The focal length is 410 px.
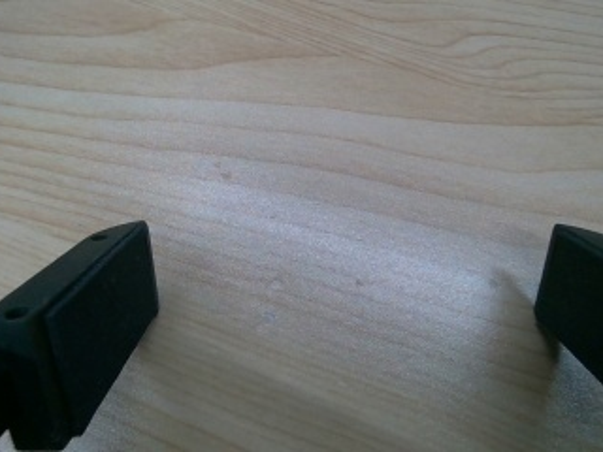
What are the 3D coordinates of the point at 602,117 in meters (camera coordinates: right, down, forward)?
(0.090, -0.032, 0.119)

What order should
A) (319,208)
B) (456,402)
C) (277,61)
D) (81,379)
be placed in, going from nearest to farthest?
1. (81,379)
2. (456,402)
3. (319,208)
4. (277,61)

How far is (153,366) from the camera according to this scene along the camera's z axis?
9.2 cm

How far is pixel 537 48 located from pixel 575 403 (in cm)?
10.9

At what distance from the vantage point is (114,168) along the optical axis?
4.51 inches

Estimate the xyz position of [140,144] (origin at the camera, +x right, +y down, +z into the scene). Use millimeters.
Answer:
(-46, -23, 118)

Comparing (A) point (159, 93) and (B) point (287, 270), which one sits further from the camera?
(A) point (159, 93)

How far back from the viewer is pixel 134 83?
0.128 m

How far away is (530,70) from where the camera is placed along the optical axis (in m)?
0.127

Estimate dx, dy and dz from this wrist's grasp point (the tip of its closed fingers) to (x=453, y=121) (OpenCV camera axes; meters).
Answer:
(0.033, -0.037, 0.007)

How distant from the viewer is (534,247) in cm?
10.2

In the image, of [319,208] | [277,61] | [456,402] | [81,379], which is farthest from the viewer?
[277,61]

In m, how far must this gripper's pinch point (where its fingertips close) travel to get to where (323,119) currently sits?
0.039

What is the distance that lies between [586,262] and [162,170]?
101mm

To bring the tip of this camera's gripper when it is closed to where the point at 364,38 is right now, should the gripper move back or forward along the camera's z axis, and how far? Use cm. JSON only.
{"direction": "forward", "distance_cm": 2.3}

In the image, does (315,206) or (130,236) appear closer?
(130,236)

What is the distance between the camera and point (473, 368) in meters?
0.090

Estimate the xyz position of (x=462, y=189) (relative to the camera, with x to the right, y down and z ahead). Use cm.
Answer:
(4.4, -1.0, 10.9)

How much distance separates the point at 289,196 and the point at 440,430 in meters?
0.065

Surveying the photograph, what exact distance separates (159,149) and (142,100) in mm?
20

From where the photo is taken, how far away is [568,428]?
0.084 metres

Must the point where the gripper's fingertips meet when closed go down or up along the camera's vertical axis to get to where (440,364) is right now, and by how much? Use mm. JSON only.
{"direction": "down", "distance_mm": 24}

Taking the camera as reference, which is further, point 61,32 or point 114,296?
point 61,32

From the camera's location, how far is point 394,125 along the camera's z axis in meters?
0.119

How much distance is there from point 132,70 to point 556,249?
0.128 metres

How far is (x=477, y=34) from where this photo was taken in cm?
13.5

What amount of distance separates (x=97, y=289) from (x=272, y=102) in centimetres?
7.8
